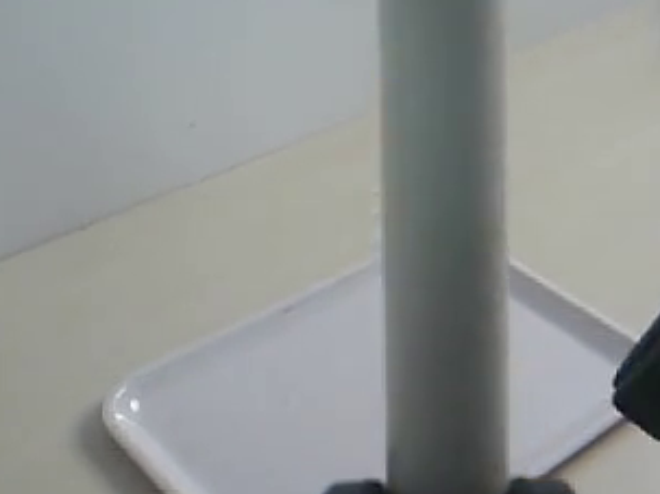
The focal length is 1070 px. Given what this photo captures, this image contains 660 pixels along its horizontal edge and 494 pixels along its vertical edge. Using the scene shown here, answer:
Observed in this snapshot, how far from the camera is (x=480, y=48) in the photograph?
0.334ft

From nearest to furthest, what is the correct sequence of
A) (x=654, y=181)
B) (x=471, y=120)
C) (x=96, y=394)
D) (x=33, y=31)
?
(x=471, y=120) → (x=96, y=394) → (x=33, y=31) → (x=654, y=181)

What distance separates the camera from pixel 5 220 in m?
0.689

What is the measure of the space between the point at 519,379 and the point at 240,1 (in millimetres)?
320

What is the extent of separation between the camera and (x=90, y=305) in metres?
0.658

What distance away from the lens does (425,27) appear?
0.101m

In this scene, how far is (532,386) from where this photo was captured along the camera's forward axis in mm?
577

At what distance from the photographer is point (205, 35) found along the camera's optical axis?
0.720 metres

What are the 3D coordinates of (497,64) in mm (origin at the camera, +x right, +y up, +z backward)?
(16, 18, -104)

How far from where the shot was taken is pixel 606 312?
63.0 centimetres

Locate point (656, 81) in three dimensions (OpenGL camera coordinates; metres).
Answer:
(0.274, 0.139, -0.882)

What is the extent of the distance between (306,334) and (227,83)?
213mm

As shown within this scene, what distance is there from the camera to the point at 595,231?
2.304 ft

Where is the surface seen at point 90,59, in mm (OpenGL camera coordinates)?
(-144, 114, -676)

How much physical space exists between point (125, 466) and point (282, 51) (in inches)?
13.30

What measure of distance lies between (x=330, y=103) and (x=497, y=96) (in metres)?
0.720

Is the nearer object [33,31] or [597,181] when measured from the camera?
[33,31]

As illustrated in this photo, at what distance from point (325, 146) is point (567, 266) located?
8.85 inches

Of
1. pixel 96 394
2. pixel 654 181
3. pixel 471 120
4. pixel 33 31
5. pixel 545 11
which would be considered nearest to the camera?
pixel 471 120

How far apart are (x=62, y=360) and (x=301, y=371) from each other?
13.5 centimetres

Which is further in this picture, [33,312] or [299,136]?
[299,136]

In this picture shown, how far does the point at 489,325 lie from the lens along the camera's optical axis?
0.105m

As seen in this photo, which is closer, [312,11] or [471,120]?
[471,120]
